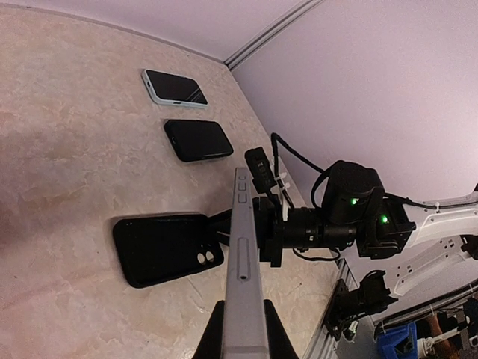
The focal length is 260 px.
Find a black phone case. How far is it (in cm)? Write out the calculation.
Position in the image: (158, 248)
Opposite edges: (160, 216), (177, 278)
Size in the image = sqrt((177 - 160)^2 + (278 - 216)^2) = 64 px
True size: about 7.7 cm
Distance = focal length * true size / size in the image = 260 * 7.7 / 64 = 31.3 cm
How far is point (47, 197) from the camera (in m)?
0.21
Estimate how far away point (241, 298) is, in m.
0.07
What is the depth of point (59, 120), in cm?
25.7
